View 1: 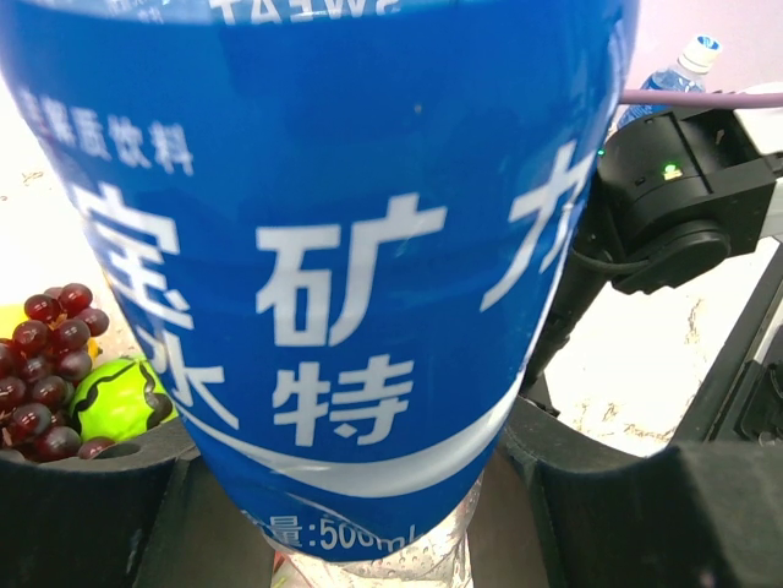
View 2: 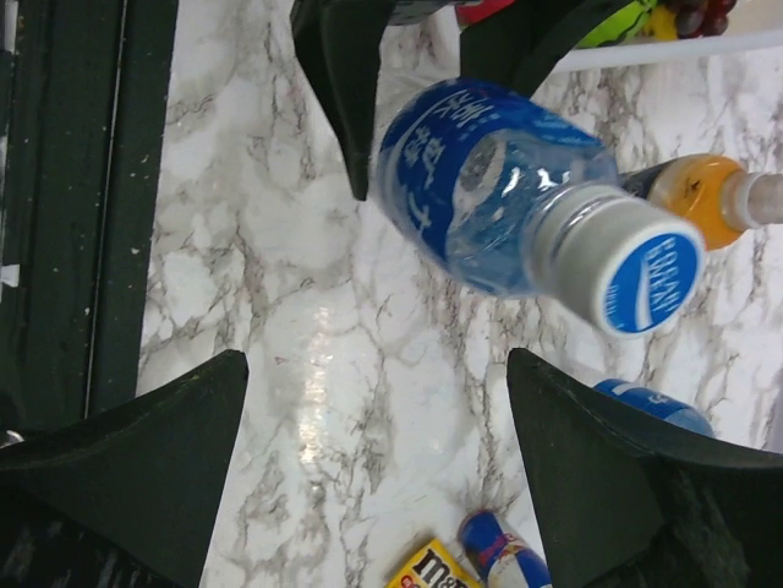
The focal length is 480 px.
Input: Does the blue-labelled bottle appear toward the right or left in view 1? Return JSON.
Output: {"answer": "right"}
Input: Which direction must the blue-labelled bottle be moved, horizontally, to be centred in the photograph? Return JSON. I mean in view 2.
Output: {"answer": "left"}
